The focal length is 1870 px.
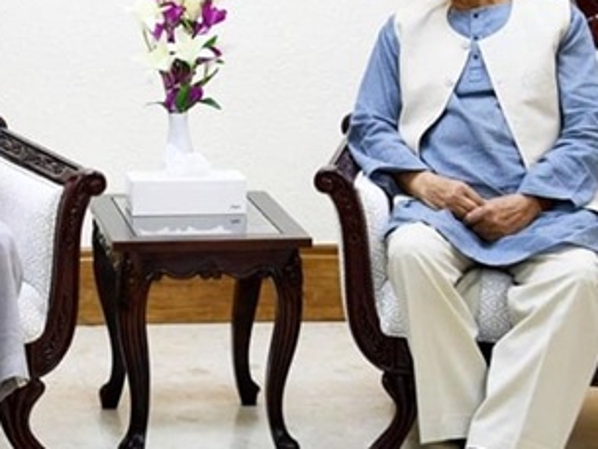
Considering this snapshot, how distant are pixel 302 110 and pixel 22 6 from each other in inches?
32.0

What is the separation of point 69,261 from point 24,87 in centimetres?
139

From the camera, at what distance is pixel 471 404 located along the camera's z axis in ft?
12.0

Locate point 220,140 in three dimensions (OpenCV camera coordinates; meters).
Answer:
(-0.21, -0.23, 5.10)

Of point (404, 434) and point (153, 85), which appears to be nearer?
point (404, 434)

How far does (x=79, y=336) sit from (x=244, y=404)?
805 millimetres

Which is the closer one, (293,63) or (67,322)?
(67,322)

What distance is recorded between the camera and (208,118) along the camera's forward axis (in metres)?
5.08

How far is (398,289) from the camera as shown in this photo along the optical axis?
147 inches

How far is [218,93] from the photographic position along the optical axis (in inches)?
200

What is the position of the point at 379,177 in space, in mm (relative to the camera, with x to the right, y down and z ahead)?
(168, -99, 3925)

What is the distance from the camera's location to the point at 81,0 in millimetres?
4960

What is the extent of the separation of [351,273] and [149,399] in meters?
0.73

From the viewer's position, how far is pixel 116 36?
499 centimetres

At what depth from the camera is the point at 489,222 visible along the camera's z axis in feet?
12.4

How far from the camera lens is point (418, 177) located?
153 inches

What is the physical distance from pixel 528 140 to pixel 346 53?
128 cm

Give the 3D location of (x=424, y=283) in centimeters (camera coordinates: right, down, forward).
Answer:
(24, 11, 367)

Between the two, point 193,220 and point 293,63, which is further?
point 293,63

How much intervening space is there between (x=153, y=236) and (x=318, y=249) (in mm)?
1469

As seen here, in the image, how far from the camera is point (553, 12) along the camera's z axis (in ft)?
13.2
